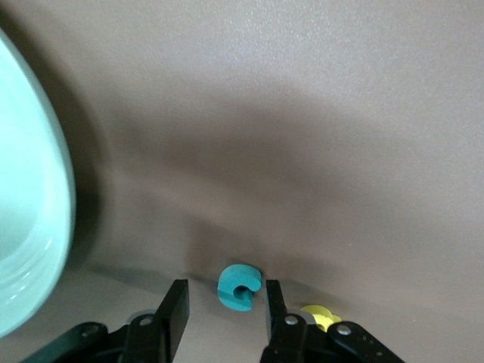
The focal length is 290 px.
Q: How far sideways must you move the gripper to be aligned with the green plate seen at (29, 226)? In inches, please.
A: 3.9 in left
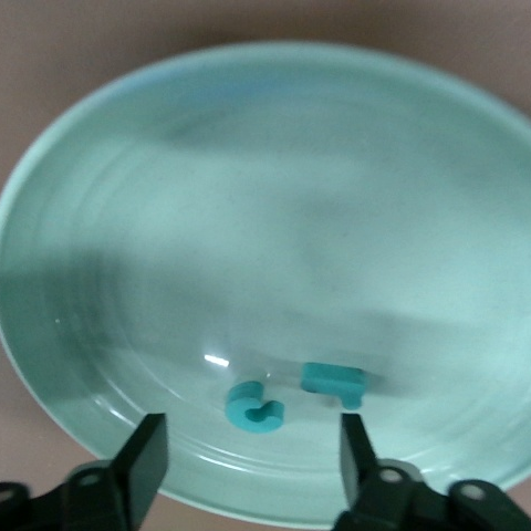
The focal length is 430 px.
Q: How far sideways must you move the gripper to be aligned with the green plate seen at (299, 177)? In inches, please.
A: 0.6 in right
